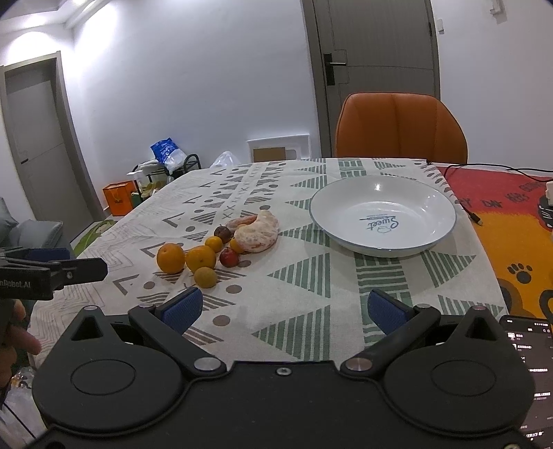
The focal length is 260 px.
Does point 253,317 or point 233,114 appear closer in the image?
point 253,317

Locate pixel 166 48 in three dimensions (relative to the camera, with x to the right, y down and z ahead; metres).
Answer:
(-0.926, -1.413, 1.513)

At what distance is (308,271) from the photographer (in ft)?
0.953

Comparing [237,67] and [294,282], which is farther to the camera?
[237,67]

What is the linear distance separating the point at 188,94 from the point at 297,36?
929 mm

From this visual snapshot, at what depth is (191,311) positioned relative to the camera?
4.75 inches

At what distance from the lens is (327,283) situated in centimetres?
27.2

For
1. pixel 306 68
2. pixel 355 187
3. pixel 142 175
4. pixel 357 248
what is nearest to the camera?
pixel 357 248

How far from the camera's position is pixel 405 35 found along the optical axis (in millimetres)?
1190

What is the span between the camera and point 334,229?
341mm

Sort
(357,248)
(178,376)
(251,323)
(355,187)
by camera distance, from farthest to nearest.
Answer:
(355,187) → (357,248) → (251,323) → (178,376)

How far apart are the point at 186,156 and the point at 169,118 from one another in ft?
1.325

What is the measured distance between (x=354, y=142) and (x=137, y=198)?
6.819 feet

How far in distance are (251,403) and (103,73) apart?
2.775 meters

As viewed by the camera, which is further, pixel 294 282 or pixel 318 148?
pixel 318 148

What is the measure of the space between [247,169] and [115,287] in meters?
0.432

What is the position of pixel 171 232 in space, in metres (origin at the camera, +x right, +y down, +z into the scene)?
(-0.195, 0.007, 0.418)

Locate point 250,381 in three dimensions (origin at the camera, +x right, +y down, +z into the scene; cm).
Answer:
(-0.8, 3.5, 5.1)

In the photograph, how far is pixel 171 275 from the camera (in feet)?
1.045

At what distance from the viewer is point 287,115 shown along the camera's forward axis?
1.690 metres

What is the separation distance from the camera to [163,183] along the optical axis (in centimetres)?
203.0

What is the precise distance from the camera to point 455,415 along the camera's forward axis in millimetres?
32

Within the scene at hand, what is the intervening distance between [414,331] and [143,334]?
0.283ft
